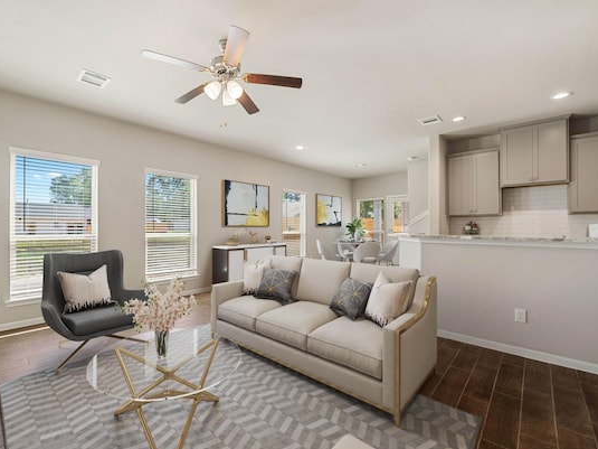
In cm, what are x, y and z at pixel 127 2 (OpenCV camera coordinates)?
(-119, -153, 201)

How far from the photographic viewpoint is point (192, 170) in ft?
17.0

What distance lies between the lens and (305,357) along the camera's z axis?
7.45 feet

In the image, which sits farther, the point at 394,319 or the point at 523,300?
the point at 523,300

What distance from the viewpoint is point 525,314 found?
2.93 m

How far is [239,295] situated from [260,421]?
4.89ft

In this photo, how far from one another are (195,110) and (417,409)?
13.1ft

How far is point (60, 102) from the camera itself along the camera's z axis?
3.59 metres

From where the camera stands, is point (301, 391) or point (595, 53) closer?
point (301, 391)

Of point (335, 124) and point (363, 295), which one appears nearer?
point (363, 295)

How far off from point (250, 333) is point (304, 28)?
8.45 feet

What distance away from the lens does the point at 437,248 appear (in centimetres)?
343

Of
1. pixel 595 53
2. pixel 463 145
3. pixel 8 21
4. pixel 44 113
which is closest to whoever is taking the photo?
pixel 8 21

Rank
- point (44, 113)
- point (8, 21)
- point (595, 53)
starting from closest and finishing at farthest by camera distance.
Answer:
1. point (8, 21)
2. point (595, 53)
3. point (44, 113)

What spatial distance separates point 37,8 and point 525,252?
14.7 feet

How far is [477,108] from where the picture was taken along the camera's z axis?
12.9 ft

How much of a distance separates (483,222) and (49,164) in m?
6.52

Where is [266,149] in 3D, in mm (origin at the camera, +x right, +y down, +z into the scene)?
(-671, -1492, 5943)

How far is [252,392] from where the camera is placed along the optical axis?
2.18 meters

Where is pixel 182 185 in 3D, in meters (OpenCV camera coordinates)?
(-2.06, -0.68, 5.11)

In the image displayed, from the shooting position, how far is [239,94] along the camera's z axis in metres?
2.41

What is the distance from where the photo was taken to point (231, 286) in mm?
3175

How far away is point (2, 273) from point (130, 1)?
3.34 m
